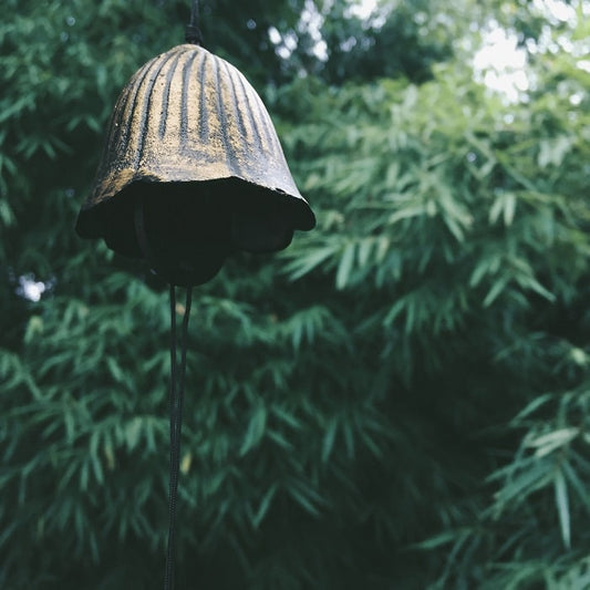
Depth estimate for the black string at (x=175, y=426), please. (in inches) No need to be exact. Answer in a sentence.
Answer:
The distance from the camera to the black string at (x=175, y=426) is 12 inches.
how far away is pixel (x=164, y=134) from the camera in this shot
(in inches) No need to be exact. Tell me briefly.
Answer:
The distance between the lens and pixel (x=164, y=134) is 12 inches.
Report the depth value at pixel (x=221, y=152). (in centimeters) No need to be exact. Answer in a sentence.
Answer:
From where the picture was taken, pixel (x=221, y=152) is about 31 centimeters away.
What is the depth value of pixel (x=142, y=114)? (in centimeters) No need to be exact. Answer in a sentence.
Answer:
From where the picture was taken, pixel (x=142, y=114) is about 31 centimeters away.
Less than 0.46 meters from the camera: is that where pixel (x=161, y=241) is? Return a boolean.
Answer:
True
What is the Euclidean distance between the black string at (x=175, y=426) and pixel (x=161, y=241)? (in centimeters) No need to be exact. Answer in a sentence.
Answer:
The segment joining the black string at (x=175, y=426) and pixel (x=161, y=241) has a length of 8 centimeters.
